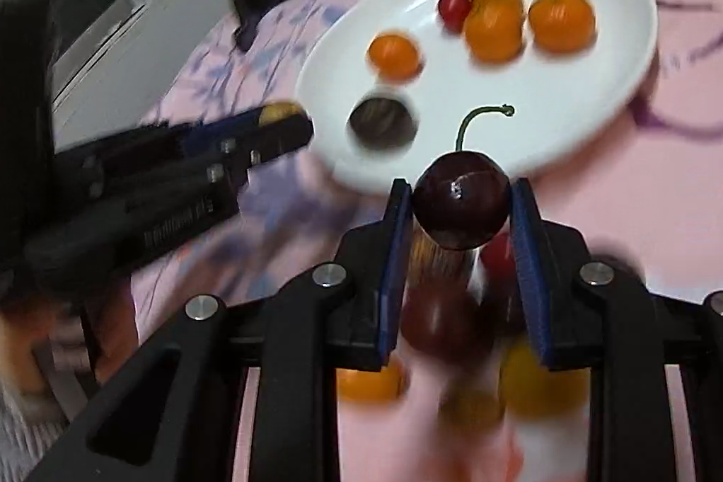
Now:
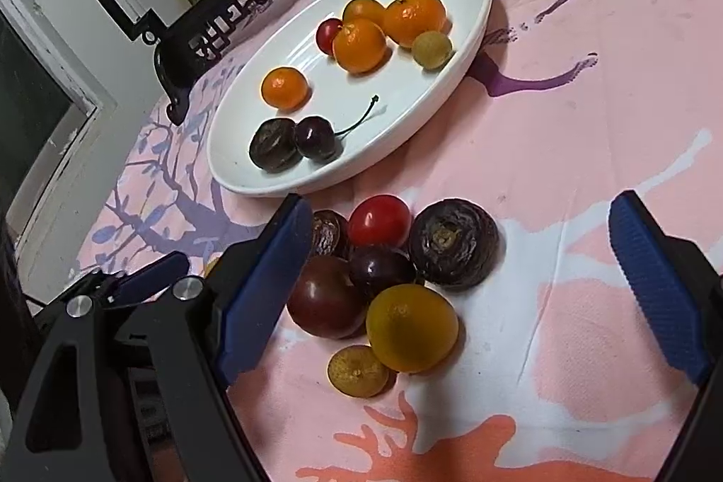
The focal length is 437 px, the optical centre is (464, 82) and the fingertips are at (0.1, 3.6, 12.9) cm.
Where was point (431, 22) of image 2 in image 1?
[579, 29]
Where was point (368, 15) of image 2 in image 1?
[505, 1]
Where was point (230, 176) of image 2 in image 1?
[318, 143]
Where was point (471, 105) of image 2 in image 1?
[617, 136]
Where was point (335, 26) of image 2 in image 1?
[461, 2]
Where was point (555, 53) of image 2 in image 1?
[707, 101]
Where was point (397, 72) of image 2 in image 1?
[532, 74]
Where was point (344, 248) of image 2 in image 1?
[463, 268]
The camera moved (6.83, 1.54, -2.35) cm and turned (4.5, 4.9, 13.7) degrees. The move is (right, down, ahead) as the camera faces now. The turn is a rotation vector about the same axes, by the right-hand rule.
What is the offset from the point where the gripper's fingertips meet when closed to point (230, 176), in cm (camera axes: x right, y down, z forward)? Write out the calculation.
In image 1: (318, 143)
Lens distortion: too large to triangulate
Depth by eye ≈ 26.9 cm
Right of the camera ≈ -16.3 cm
Down from the camera ≈ 6.6 cm
Offset = (right, down, depth) − fingertips = (-16.3, 6.6, 26.9) − (0.1, 3.6, 12.9) = (-16.4, 3.0, 14.0) cm
Between the fingers? no
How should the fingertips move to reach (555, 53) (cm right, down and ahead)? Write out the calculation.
In image 1: (707, 101)
Lens distortion: too large to triangulate
Depth by eye ≈ 25.8 cm
Right of the camera = (x − centre x) × depth ÷ focal length = (555 − 464) × 25.8 ÷ 437 = 5.4 cm
Down from the camera = (y − centre y) × depth ÷ focal length = (53 − 82) × 25.8 ÷ 437 = -1.7 cm
Offset = (right, down, depth) − fingertips = (5.4, -1.7, 25.8) − (0.1, 3.6, 12.9) = (5.3, -5.3, 12.9) cm
Between the fingers? no
